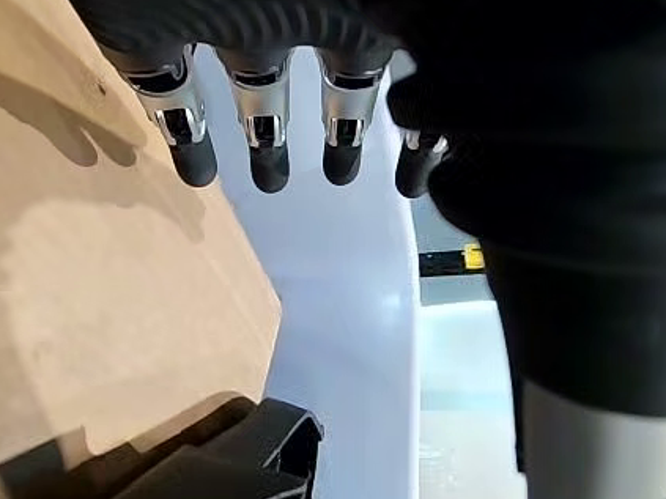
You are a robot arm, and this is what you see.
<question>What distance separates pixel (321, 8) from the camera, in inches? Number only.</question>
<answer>3.0</answer>
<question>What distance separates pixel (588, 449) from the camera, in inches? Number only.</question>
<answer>2.5</answer>
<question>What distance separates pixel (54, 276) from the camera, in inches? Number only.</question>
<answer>4.9</answer>
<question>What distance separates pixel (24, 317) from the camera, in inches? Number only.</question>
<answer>4.4</answer>
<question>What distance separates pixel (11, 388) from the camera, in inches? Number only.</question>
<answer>4.1</answer>
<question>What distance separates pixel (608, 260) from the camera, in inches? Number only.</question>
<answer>2.1</answer>
